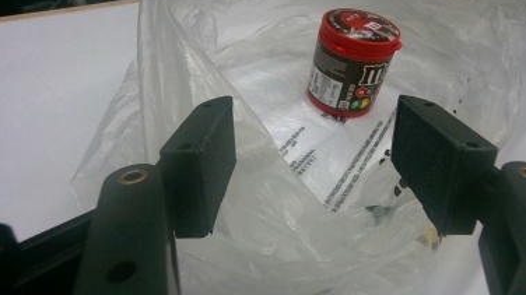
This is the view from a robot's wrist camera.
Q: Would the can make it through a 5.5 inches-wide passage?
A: yes
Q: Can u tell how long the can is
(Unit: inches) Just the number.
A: 3.6
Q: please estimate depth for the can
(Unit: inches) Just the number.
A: 9.1
